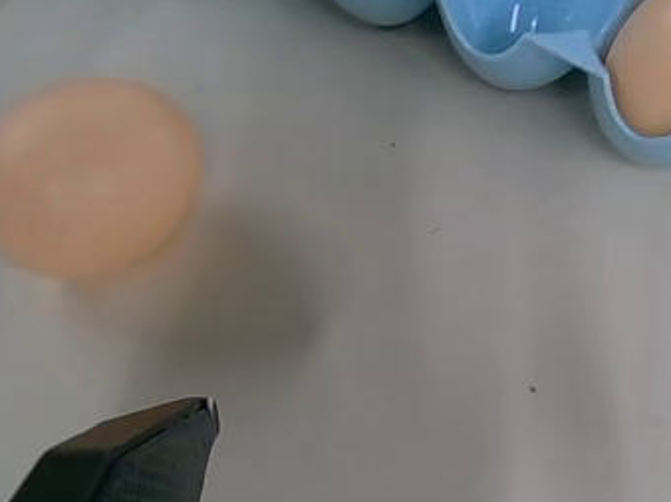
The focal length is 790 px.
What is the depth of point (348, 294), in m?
0.19
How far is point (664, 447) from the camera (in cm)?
17.5
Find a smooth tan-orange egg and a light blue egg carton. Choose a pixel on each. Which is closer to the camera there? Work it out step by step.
Smooth tan-orange egg: pixel (86, 175), depth ~ 16.1 cm
Light blue egg carton: pixel (531, 16), depth ~ 22.5 cm
Depths: 16.1 < 22.5
Answer: smooth tan-orange egg
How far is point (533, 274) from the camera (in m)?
0.20
